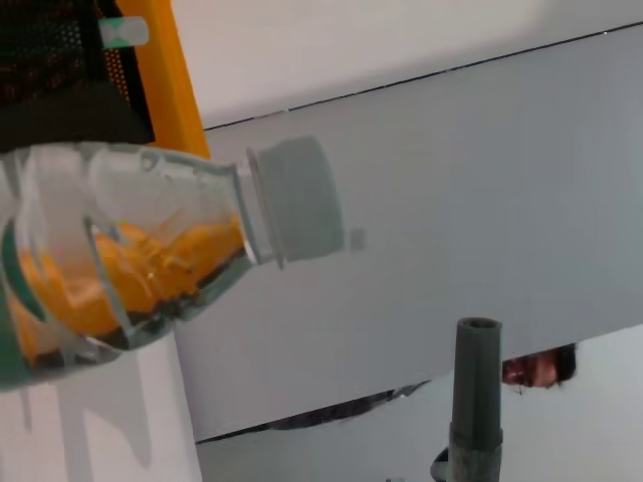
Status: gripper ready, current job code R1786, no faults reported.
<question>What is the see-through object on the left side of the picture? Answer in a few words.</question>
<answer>A plastic bottle with a cap</answer>
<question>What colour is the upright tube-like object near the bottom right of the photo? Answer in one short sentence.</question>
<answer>The upright tube-like object is dark grey.</answer>
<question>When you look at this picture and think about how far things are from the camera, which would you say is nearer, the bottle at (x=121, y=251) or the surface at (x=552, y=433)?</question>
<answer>The bottle at (x=121, y=251)</answer>
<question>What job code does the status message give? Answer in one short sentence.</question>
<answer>The current job code is R1786.</answer>
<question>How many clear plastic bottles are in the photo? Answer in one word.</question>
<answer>One</answer>
